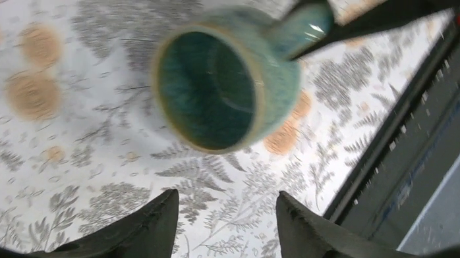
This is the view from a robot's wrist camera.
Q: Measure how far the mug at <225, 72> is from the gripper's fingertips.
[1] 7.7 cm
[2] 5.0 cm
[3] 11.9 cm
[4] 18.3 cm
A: 3
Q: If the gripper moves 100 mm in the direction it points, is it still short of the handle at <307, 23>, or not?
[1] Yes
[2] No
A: 2
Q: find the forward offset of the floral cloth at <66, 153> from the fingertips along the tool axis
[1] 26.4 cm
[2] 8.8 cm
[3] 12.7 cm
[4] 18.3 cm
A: 2
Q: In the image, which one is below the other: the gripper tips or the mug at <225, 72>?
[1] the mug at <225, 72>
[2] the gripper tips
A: 2
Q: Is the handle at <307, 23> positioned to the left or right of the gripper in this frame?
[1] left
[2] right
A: 2
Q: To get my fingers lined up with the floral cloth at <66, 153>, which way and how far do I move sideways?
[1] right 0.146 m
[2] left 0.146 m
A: 2
